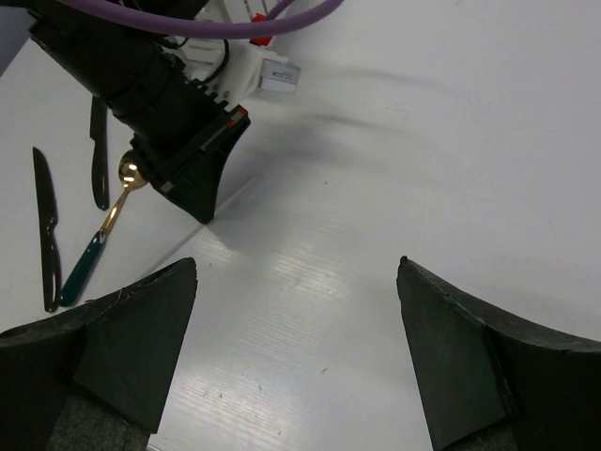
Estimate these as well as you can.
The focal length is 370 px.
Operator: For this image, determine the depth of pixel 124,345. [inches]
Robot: Around 3.6 inches
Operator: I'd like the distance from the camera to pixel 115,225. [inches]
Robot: Around 15.8 inches
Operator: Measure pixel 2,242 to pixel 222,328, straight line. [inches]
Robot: Around 11.3 inches
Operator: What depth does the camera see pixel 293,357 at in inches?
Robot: Around 12.8 inches
